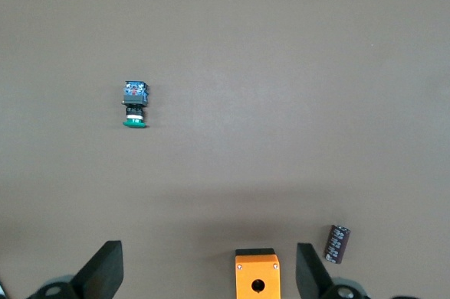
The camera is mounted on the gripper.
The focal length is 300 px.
What is the two-direction offset between the gripper axis and the orange box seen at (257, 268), in centimeters?

right: 5.7; down: 18.4

How far forward is the orange box, measured from the fingertips along where the gripper points, in centimeters? Number only.

30.4

